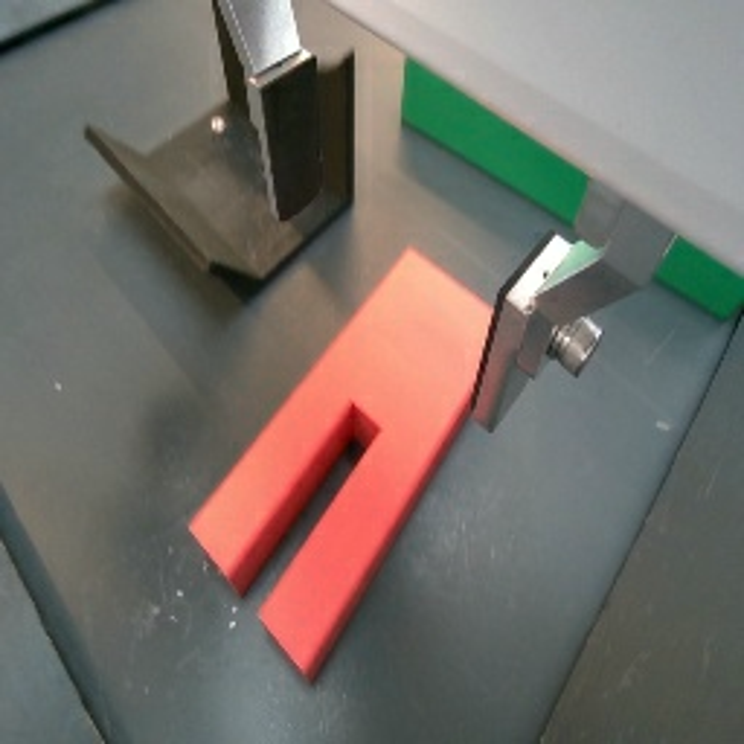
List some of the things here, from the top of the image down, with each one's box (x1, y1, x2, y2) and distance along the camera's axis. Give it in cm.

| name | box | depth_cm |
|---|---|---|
| black angled bracket | [84, 3, 355, 282] | 28.6 |
| green block | [401, 61, 744, 320] | 30.9 |
| red U-shaped block | [192, 250, 491, 677] | 20.8 |

